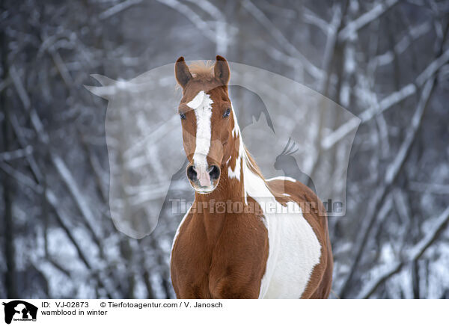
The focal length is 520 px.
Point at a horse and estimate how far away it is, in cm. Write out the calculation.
Location: (242, 208)
Opposite edges: (181, 57), (278, 297)
Span in pixels = sqrt((278 - 181)^2 + (297 - 57)^2) = 259 px
Physical span ≈ 125.0 cm
Distance from the camera = focal length * physical span / span in pixels = 520 * 125.0 / 259 = 251.0 cm
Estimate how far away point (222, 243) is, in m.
2.485
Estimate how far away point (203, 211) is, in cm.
252.3
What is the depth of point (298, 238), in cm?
280.8
